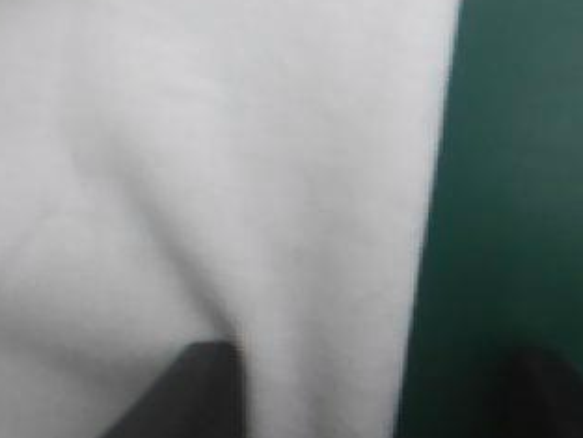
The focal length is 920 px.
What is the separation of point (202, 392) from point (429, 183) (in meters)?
0.04

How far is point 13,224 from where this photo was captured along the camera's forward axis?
119mm

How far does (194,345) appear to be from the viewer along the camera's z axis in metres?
0.12

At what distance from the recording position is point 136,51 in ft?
0.37

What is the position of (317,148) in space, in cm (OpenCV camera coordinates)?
(0.3, -0.9, 11.3)

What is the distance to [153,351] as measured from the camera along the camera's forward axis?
0.12 metres

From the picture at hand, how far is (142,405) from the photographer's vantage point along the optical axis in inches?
4.02

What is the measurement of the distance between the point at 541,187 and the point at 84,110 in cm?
5.7

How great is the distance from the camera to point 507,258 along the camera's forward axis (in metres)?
0.11

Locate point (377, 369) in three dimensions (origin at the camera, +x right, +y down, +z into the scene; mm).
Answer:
(11, 19, 118)

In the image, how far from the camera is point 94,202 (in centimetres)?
11.7

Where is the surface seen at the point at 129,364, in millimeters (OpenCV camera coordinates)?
(-21, 19, 122)

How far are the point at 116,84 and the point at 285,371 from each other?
42mm

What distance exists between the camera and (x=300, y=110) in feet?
0.37

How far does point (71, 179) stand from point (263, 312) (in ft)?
0.10

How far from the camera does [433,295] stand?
0.12 m

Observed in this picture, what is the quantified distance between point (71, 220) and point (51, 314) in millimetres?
13

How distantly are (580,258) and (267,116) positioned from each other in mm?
42
